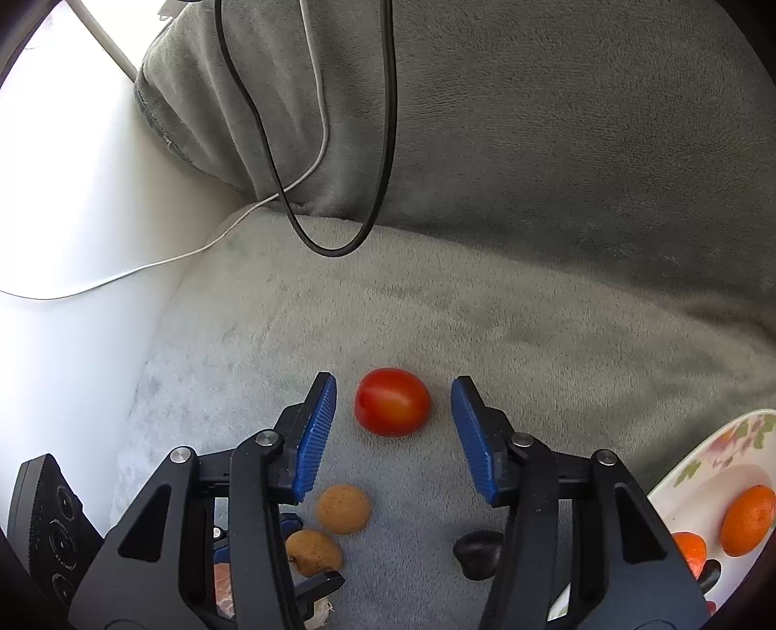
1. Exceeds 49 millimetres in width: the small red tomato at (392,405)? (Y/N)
N
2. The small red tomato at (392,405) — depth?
117 millimetres
